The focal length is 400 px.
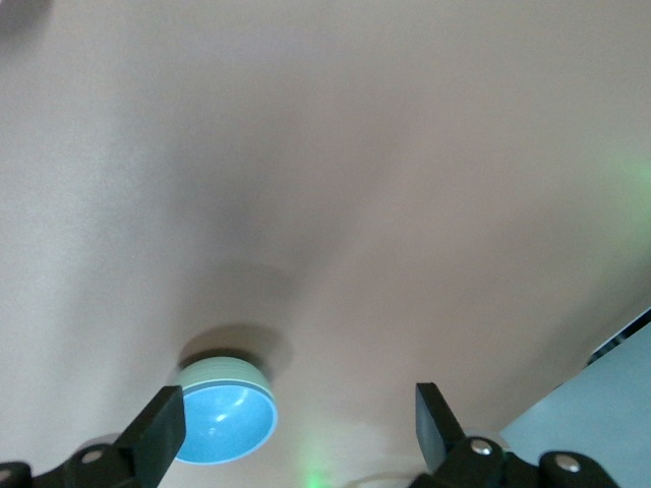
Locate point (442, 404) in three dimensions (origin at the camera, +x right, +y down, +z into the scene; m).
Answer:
(0.038, 0.053, 0.130)

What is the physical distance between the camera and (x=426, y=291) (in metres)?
0.49

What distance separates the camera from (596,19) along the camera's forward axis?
0.33 metres

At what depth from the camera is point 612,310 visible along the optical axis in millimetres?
604

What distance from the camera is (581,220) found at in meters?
0.47

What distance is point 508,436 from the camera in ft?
2.49

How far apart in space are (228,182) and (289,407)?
370 mm

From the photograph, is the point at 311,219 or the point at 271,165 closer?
the point at 271,165

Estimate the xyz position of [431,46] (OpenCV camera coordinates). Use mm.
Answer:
(83, -160, 314)

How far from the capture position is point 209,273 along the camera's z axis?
1.323 ft

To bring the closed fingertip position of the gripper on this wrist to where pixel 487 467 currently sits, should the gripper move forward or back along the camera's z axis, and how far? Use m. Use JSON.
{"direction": "back", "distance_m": 0.068}

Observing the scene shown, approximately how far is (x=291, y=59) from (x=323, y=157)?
86 millimetres

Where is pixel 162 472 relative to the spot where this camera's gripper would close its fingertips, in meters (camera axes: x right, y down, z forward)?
(-0.044, 0.016, -0.034)

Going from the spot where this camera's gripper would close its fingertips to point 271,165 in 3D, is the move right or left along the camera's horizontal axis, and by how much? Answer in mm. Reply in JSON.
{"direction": "left", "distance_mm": 39}

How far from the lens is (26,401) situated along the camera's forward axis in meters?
0.45

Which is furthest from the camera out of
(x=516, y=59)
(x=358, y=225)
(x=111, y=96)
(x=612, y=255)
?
(x=612, y=255)

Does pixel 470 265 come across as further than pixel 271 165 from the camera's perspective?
Yes

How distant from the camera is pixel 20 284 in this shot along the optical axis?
1.193 feet

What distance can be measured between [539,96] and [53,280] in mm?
486

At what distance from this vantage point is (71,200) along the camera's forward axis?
32.8 cm

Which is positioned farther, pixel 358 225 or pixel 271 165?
pixel 358 225

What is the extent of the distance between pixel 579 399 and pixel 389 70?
0.68 m

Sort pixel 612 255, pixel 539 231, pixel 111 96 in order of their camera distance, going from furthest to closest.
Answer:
pixel 612 255 → pixel 539 231 → pixel 111 96

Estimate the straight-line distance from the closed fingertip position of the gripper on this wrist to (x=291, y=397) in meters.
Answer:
0.43

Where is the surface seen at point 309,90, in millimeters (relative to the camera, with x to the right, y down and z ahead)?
(-15, -124, 315)

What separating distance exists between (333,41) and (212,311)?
296mm

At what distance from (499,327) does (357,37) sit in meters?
0.45
